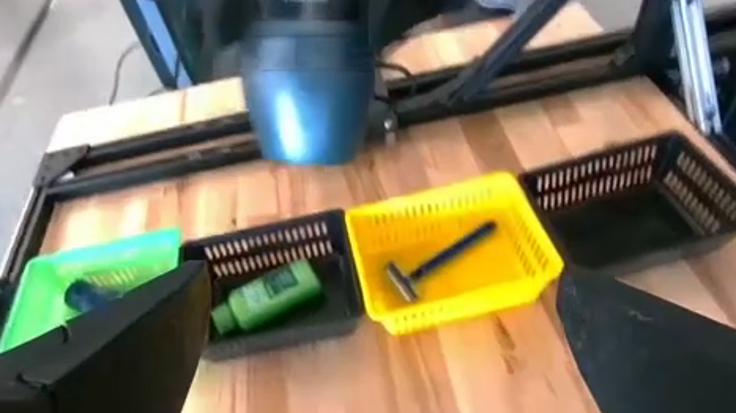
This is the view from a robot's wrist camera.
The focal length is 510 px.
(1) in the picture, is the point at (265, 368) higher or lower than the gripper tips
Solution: Lower.
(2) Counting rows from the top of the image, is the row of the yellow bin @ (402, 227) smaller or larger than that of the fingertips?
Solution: Smaller.
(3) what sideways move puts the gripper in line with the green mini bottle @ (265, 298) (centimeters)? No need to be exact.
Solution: 8 centimeters to the left.
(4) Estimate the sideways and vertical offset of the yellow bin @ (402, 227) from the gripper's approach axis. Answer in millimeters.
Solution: 46 millimeters to the right, 124 millimeters down.
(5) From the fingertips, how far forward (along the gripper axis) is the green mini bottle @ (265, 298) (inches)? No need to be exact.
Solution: 12 inches.
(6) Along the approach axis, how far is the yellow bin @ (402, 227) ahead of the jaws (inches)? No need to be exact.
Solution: 13 inches.
